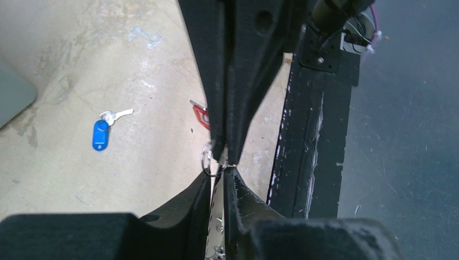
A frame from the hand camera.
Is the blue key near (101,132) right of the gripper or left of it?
Horizontally, the blue key near (101,132) is offset from the gripper to the left.
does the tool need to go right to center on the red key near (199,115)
Nope.
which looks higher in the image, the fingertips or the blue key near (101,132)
The blue key near (101,132) is higher in the image.
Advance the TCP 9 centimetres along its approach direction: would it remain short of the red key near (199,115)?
Yep.
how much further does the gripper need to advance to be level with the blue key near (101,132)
The gripper's remaining advance to be level with the blue key near (101,132) is 0.157 metres.
